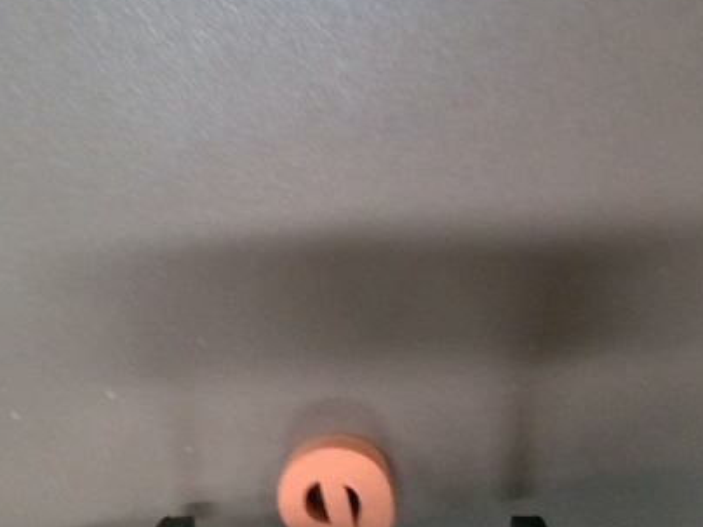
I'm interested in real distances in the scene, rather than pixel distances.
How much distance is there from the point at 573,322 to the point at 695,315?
0.091ft

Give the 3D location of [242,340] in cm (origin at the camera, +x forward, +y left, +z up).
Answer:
(14.9, 2.4, -1.7)

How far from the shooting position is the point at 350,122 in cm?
14.1

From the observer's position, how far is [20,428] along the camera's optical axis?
0.154 metres

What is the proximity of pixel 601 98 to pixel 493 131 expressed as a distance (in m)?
0.024

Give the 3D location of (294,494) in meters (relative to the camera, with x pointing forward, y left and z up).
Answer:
(0.149, 0.012, -0.052)

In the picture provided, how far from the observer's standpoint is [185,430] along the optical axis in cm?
15.3

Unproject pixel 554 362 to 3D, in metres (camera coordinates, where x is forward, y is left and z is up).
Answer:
(0.149, -0.046, -0.022)

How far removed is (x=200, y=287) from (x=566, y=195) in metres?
0.081

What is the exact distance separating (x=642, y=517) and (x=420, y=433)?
5.8cm

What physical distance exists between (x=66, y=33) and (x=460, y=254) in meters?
0.092

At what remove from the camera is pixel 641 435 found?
0.151 meters

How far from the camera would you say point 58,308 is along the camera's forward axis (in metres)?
0.149

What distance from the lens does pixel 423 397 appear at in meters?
0.151

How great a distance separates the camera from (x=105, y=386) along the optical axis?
15.2cm

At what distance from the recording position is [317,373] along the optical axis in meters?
0.150

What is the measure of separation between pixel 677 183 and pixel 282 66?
0.087 meters

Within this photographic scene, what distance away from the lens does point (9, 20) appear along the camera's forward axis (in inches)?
5.50
